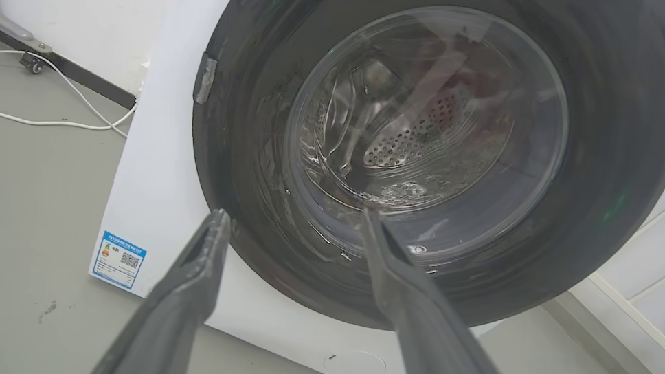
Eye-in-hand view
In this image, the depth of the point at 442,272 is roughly 46.5cm.
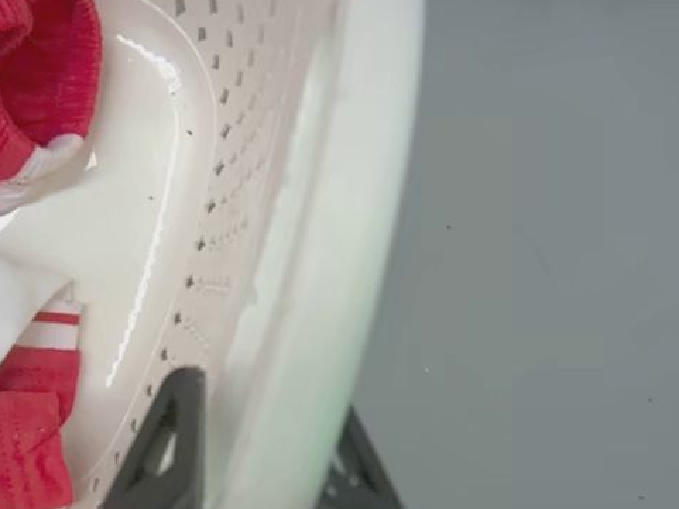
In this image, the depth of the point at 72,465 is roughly 22.0cm.
